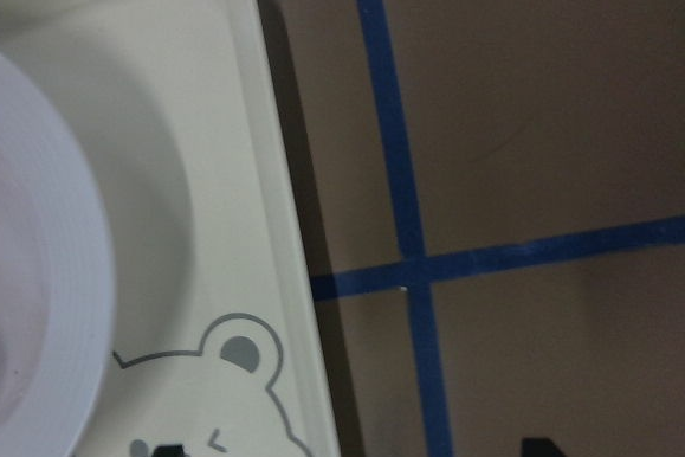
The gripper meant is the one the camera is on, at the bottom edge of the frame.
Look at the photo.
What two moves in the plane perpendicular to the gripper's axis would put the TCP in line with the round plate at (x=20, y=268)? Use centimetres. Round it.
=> 14 to the left and 4 up
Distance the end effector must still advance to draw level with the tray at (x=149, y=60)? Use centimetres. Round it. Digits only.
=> 8
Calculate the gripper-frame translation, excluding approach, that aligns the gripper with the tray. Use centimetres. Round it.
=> 8 to the left and 13 up
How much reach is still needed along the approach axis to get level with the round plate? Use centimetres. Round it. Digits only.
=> 9
